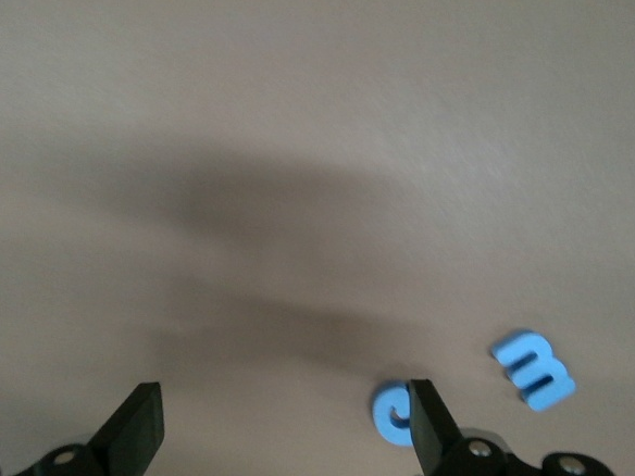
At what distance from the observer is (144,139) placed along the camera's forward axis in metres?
0.205

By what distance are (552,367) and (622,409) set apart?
0.044m

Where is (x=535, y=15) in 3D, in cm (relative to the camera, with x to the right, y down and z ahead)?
(9.7, -9.9, 18.5)

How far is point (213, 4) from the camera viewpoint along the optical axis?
0.194m

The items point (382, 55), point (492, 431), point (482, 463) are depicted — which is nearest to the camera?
point (482, 463)

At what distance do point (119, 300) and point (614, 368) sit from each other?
0.822 ft

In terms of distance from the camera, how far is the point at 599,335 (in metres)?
0.203

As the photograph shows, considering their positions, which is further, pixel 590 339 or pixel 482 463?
pixel 590 339

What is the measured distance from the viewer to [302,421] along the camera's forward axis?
0.220 m

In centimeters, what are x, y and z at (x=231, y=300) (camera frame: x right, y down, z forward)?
(-4.4, 3.2, 21.4)

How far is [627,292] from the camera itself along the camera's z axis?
0.199 meters

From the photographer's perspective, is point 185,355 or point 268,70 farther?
point 185,355

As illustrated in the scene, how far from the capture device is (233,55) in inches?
7.75

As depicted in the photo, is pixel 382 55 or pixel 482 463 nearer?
pixel 482 463

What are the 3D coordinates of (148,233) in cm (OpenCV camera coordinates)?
(-8.6, -0.3, 21.2)

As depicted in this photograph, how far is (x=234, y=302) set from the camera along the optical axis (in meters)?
0.214

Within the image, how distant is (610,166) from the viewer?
192 mm

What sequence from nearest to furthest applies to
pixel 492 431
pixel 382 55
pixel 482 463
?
pixel 482 463, pixel 382 55, pixel 492 431

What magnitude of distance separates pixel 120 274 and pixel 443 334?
167mm

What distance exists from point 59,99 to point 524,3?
0.735ft

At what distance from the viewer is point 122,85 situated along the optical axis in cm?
20.3

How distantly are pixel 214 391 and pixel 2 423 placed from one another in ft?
0.408

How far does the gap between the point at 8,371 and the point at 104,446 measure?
0.162m
